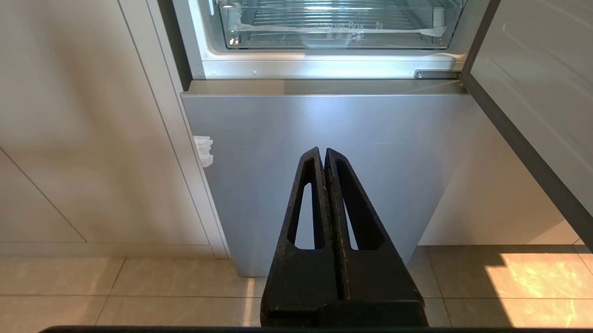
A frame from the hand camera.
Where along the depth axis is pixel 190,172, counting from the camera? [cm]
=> Estimated at 86.8 cm.
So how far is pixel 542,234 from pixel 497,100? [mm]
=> Around 883 mm.
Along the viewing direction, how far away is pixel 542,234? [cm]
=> Somewhere near 107.5 cm.
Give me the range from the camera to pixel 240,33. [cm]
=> Close to 62.4 cm.
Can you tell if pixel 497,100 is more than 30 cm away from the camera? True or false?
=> true
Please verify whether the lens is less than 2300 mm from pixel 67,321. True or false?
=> true
